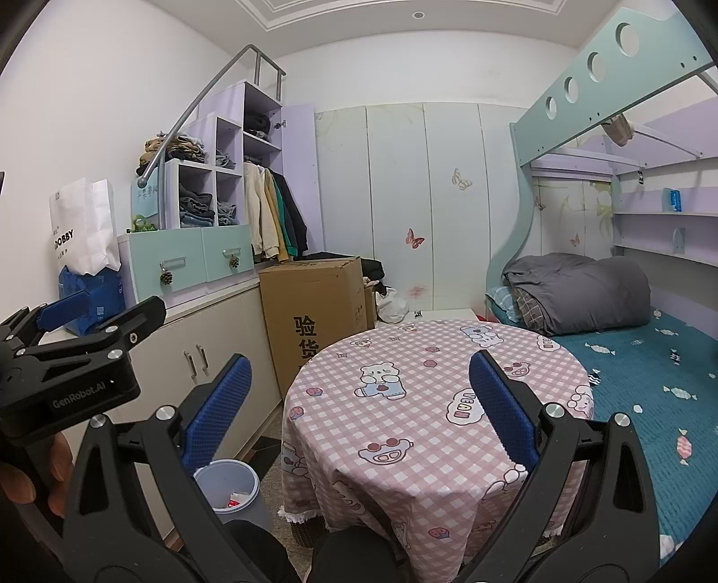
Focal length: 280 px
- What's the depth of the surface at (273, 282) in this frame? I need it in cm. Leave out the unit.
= 124.5
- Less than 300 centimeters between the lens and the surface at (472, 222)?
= Yes.
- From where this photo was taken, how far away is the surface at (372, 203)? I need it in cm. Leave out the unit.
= 179.8
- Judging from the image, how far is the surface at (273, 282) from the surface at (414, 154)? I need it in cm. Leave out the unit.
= 121.4
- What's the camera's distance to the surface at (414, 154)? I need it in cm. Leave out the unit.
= 168.7
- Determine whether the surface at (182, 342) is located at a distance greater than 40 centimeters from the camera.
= Yes.
